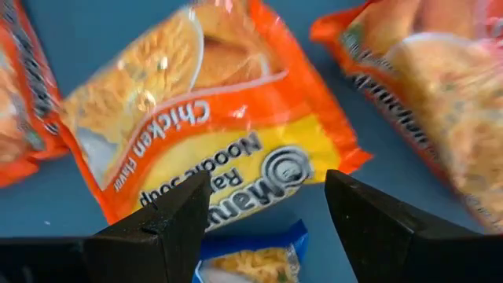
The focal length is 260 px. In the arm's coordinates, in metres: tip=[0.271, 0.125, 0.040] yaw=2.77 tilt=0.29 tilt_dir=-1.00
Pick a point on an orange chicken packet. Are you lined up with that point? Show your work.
Orange chicken packet: at (216, 129)
Spot straight below the gripper: (276, 177)
Offset right in the picture ≈ -0.027 m
Offset up in the picture ≈ 0.022 m
Picture right, in the arm's axes = (cos(yaw), sin(yaw)) = (cos(2.77), sin(2.77)) = (-0.932, 0.363)
Picture up, in the arm's axes = (-sin(yaw), cos(yaw)) = (-0.363, -0.932)
Move = offset right * picture right + offset up * picture up = -0.027 * (-0.932, 0.363) + 0.022 * (-0.363, -0.932) = (0.017, -0.030) m
New position = tip + move = (0.271, 0.125) + (0.017, -0.030) = (0.288, 0.095) m
Length of the move = sqrt(0.017^2 + (-0.030)^2) = 0.034 m
Lined up (within 0.02 m)? 0.034 >= 0.02, so no
